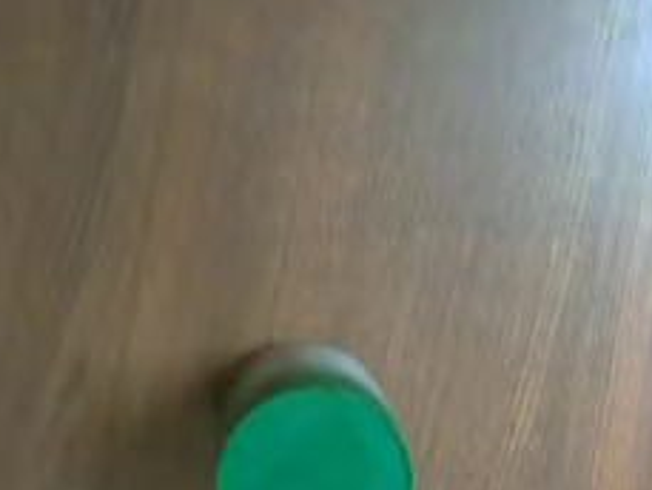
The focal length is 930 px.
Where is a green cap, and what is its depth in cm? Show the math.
Position in the image: (314, 477)
Edge pixels: (217, 478), (411, 478)
Apparent size = 411 - 217 = 194 px
Physical size ≈ 6.4 cm
Distance = focal length × physical size / apparent size = 930 × 6.4 / 194 = 30.7 cm
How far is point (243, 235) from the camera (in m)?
0.386
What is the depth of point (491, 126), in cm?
37.8
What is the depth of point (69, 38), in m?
0.383
